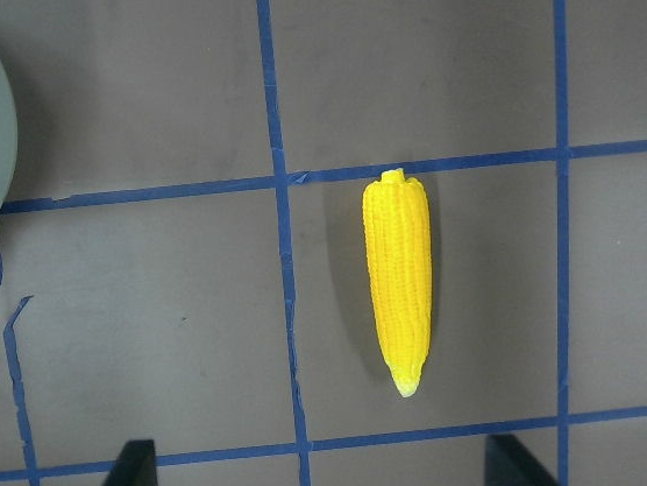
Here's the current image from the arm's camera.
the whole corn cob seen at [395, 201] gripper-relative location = 3 in to the right, then 3 in up, then 10 in forward.
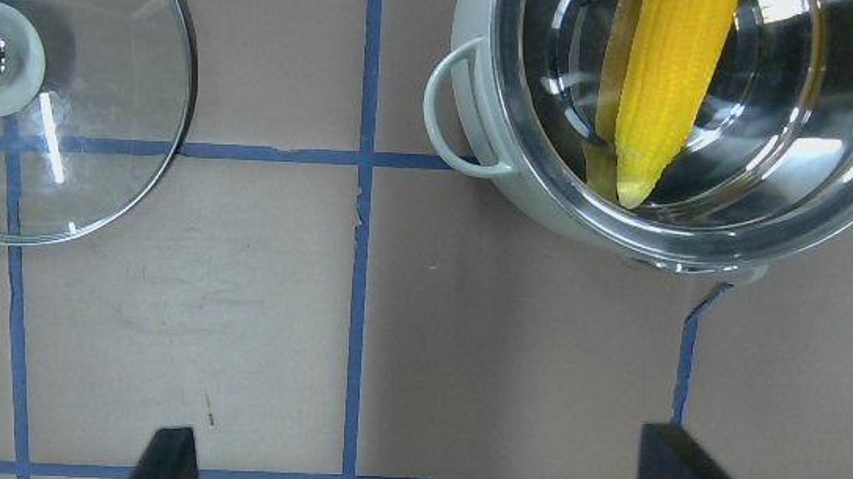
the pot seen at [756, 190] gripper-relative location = 8 in to the right, then 1 in up, then 11 in forward.
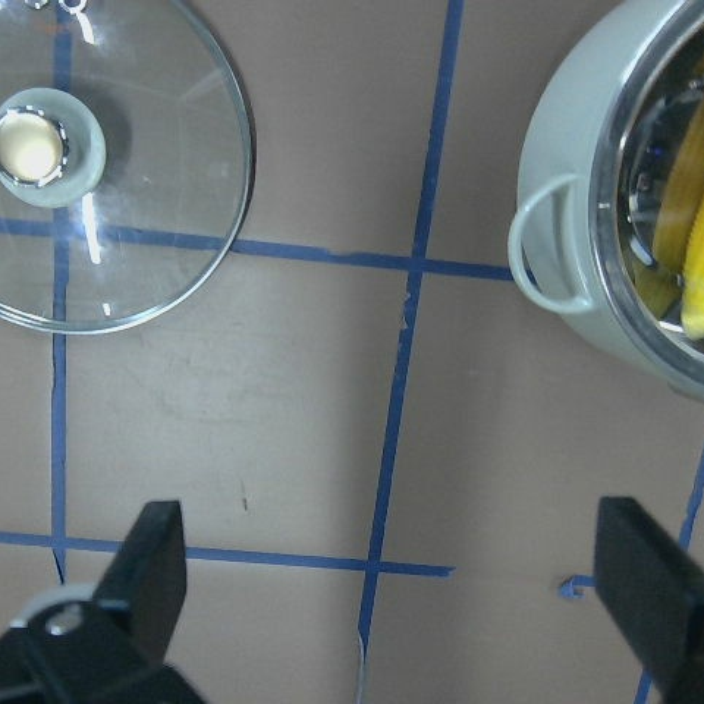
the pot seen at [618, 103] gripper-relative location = 4 in to the right, then 5 in up, then 7 in forward.
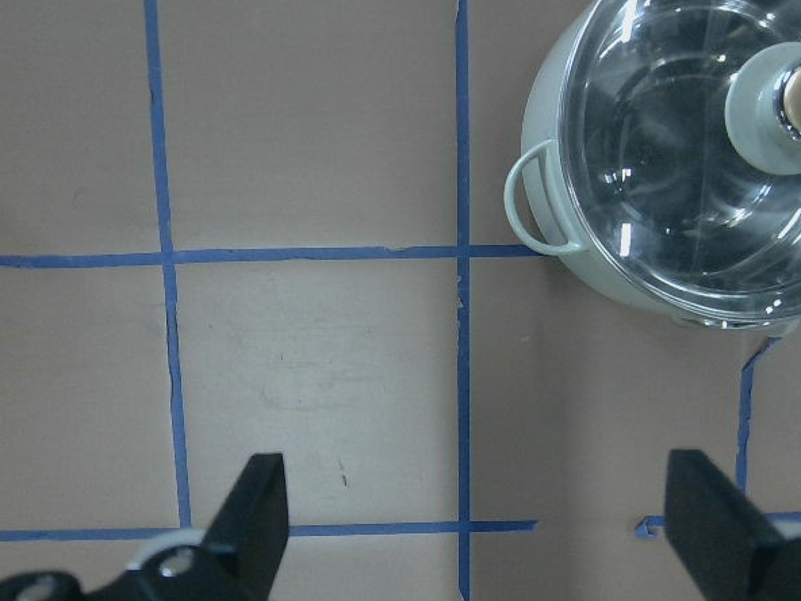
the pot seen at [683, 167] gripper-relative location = 6 in to the right, then 3 in up, then 13 in forward.
